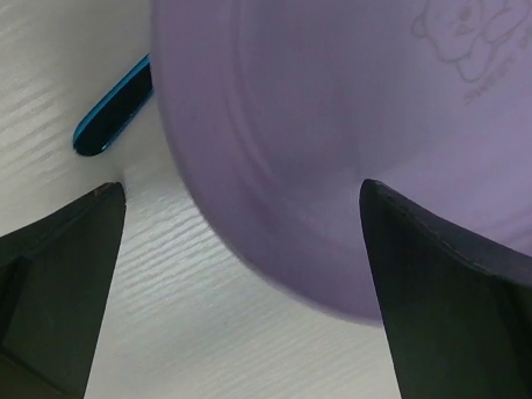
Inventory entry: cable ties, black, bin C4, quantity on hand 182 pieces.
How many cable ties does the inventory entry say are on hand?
The entry lists 182 pieces on hand.
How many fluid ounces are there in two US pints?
32 fluid ounces
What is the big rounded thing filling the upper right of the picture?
A plate
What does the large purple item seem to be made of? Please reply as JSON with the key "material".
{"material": "plastic"}
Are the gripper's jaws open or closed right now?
They're open
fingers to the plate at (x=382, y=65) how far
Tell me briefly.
roughly 2.5 inches
